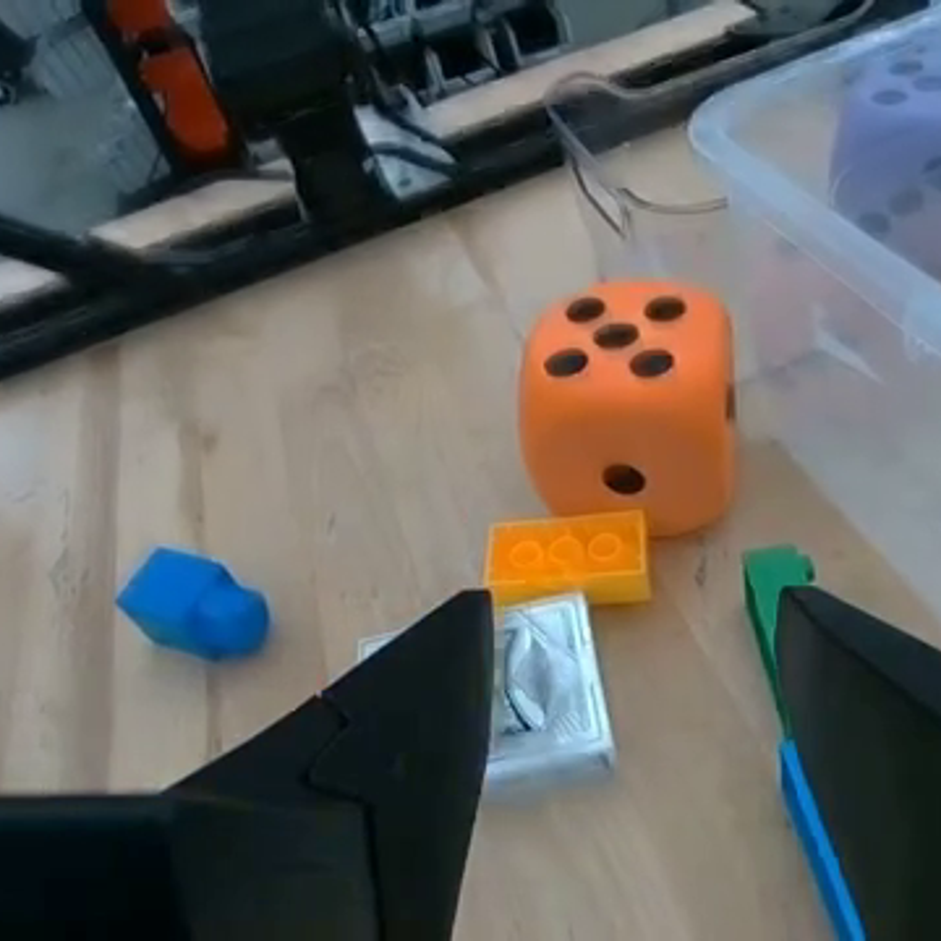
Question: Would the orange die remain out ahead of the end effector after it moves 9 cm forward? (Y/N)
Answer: Y

